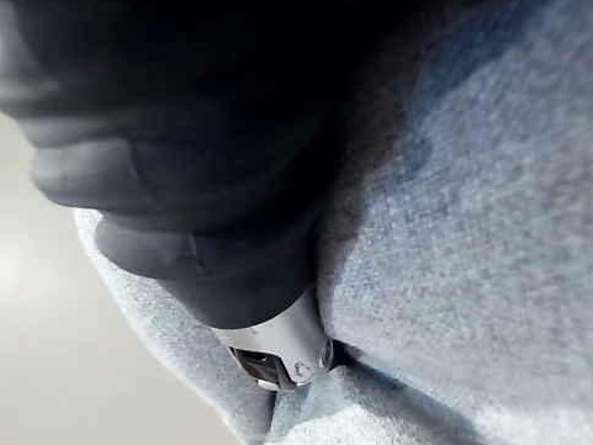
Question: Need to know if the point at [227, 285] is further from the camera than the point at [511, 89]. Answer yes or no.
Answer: yes

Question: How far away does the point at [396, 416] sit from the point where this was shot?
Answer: 6.8 centimetres

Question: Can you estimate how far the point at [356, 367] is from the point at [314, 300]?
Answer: 2.1 centimetres

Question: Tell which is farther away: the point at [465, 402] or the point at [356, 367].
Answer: the point at [356, 367]

